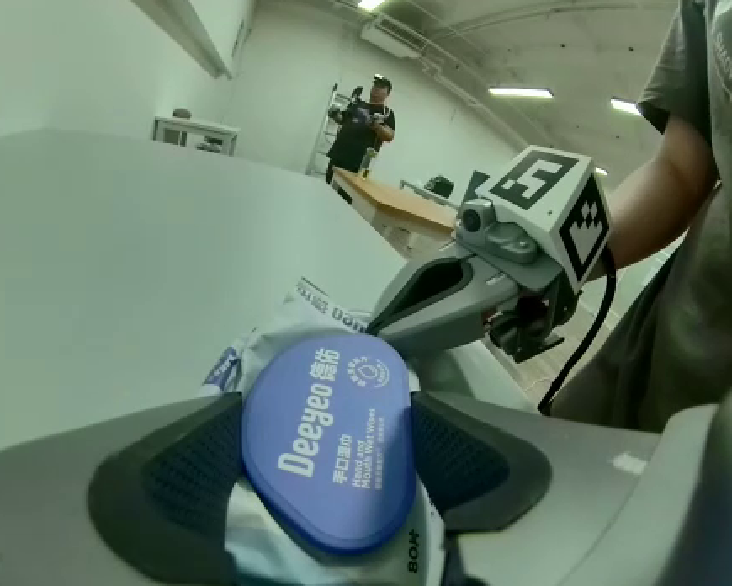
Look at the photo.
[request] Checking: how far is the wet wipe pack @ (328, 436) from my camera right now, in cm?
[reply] 10.6
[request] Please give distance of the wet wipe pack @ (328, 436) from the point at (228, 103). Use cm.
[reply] 470.3
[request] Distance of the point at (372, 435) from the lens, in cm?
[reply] 9.7
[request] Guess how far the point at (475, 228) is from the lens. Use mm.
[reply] 181
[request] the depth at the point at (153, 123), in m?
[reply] 1.136
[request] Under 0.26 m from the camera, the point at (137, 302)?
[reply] Yes
